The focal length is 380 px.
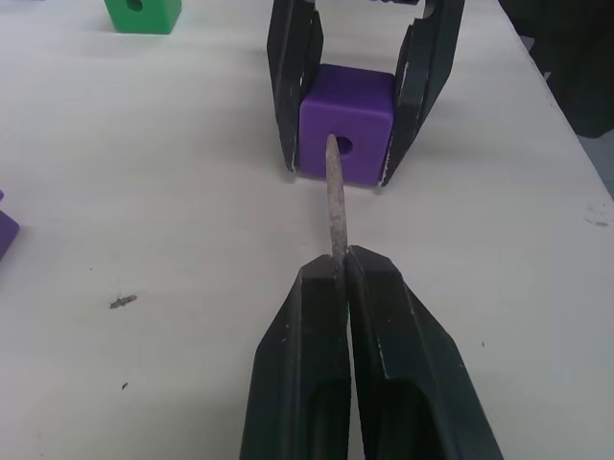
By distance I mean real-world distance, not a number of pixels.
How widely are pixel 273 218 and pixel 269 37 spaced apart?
59 mm

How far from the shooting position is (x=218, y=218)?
0.422 feet

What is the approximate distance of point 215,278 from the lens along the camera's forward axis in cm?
11.6

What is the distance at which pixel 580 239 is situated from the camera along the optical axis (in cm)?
13.0

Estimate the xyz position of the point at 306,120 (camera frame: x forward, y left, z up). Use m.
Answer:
(0.124, 0.000, 0.035)

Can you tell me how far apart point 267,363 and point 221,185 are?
86 mm

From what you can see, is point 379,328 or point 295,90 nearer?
point 379,328

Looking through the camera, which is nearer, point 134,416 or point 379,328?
point 379,328

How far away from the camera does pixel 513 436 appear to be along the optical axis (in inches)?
3.69

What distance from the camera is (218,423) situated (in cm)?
9.3

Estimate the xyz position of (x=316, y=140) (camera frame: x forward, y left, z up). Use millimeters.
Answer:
(128, -3, 30)

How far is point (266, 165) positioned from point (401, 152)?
5.0cm

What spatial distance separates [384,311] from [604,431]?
0.077m

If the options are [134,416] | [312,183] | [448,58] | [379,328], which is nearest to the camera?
[379,328]

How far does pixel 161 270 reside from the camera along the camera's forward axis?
0.384ft

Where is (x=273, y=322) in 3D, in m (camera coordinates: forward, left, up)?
(0.073, 0.006, -0.018)

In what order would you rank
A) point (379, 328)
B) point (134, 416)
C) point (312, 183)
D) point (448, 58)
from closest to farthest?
point (379, 328) < point (134, 416) < point (448, 58) < point (312, 183)

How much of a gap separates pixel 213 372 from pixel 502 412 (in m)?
0.076

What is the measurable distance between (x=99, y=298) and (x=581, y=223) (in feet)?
0.537

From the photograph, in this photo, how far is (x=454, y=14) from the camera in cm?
11.1

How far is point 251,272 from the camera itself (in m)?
0.117

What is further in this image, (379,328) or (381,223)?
(381,223)

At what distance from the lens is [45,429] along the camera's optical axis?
0.092 meters
